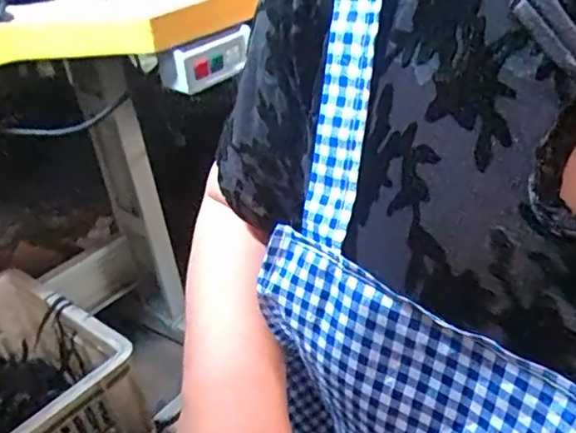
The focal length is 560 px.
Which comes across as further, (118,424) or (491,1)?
(118,424)

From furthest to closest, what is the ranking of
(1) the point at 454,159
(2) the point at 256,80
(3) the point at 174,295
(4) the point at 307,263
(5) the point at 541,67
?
1. (3) the point at 174,295
2. (2) the point at 256,80
3. (4) the point at 307,263
4. (1) the point at 454,159
5. (5) the point at 541,67

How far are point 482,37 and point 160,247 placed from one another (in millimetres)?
953

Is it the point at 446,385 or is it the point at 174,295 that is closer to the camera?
the point at 446,385

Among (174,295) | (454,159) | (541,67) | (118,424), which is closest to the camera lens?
(541,67)

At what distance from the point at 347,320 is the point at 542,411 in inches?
3.32

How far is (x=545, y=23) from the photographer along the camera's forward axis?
175 mm

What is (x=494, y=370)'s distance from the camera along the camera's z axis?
212mm

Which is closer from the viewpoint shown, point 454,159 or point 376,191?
point 454,159

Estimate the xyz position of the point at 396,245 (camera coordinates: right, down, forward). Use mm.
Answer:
(45, 12, 234)

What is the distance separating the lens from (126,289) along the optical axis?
1.177m

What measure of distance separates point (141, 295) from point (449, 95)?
3.533 feet

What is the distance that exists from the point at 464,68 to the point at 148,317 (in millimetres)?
1083

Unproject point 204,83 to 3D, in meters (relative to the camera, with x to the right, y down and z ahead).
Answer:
(-0.096, -0.152, 0.645)

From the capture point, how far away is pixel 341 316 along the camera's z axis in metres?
0.253

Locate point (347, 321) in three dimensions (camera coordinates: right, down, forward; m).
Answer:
(0.026, 0.047, 0.250)

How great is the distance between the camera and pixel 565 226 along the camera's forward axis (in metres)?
0.183

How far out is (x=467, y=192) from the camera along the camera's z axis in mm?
209

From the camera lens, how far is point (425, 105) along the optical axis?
0.725 ft

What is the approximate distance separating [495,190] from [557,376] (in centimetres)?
6.6

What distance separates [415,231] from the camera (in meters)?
0.227

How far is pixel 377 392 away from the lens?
25.0 centimetres
